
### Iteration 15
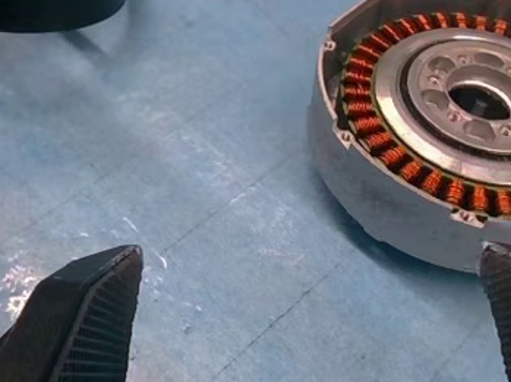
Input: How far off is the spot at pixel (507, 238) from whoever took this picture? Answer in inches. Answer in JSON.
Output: {"result_in": 5.5}
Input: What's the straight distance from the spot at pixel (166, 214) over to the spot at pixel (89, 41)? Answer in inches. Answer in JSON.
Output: {"result_in": 3.3}
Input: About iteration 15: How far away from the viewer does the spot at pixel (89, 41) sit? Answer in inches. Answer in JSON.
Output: {"result_in": 8.3}

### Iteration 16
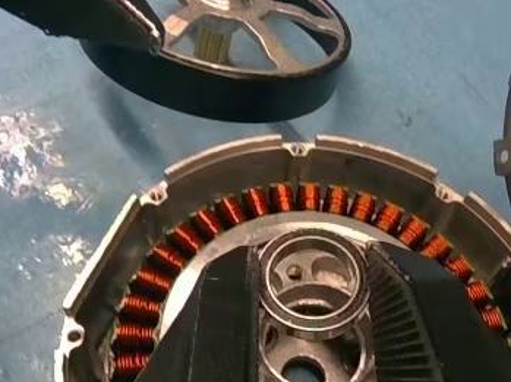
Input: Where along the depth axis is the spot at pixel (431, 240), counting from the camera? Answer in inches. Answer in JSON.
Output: {"result_in": 5.0}
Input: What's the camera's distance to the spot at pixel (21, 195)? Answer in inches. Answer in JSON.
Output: {"result_in": 6.4}
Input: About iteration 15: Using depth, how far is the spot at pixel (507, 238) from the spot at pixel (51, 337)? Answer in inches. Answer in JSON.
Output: {"result_in": 4.4}
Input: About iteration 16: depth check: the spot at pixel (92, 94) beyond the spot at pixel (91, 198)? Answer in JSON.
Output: {"result": true}
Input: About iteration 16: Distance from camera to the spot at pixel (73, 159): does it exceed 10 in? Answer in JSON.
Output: {"result": false}
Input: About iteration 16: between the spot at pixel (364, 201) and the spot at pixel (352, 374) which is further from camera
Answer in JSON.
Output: {"result": "spot at pixel (364, 201)"}
